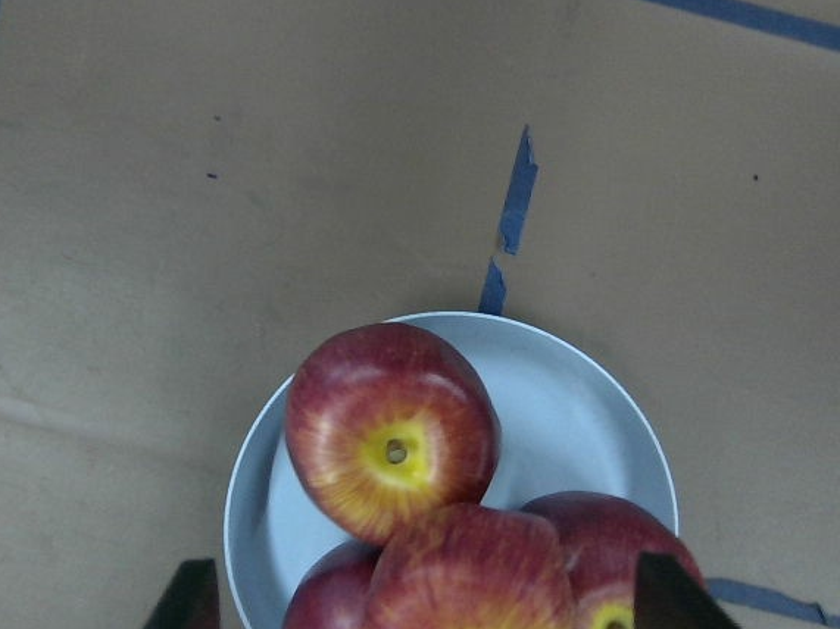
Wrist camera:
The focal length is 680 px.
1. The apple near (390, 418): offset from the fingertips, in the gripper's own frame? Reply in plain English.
Move the gripper 6 mm left, 21 mm up and 64 mm forward.
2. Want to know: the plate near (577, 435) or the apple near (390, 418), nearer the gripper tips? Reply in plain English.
The apple is nearest.
